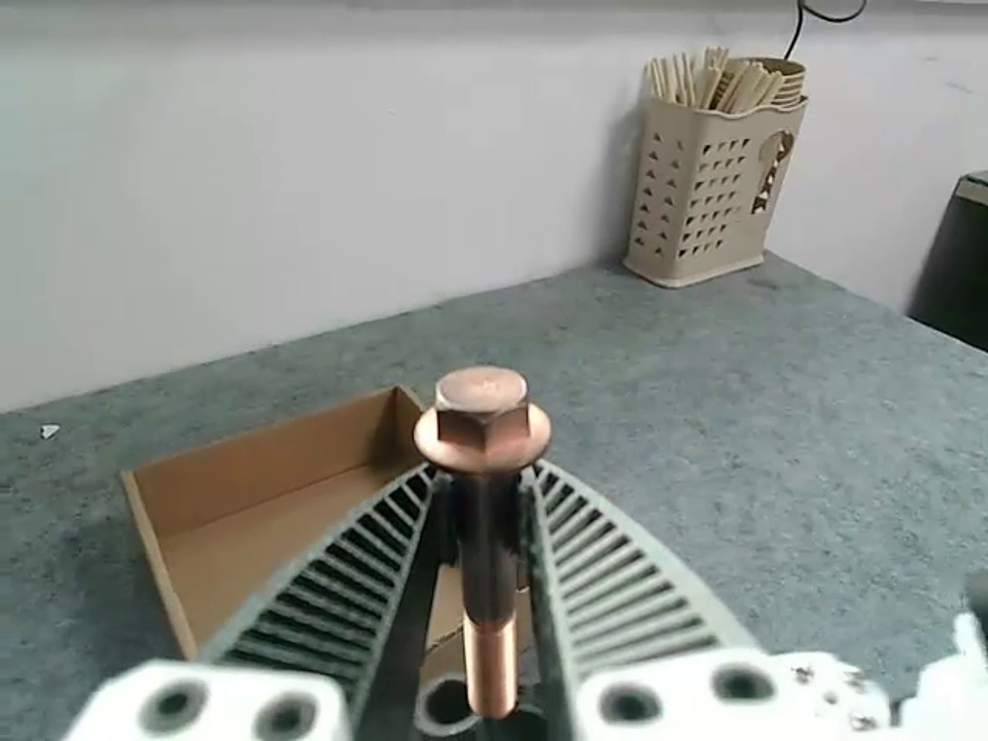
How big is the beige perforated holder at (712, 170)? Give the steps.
Real span ~ 15.6 cm
Opposite edges: (702, 280), (724, 115)
Apparent span = sqrt((724 - 702)**2 + (280 - 115)**2) = 166 px
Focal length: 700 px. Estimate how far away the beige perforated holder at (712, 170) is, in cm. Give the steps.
Distance from the camera = focal length * real span / apparent span = 700 * 15.6 / 166 = 65.8 cm
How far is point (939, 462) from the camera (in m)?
0.463
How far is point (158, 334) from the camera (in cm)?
46.2
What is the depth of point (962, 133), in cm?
100.6
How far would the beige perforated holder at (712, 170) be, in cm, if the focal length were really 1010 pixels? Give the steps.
Distance from the camera = focal length * real span / apparent span = 1010 * 15.6 / 166 = 94.9 cm
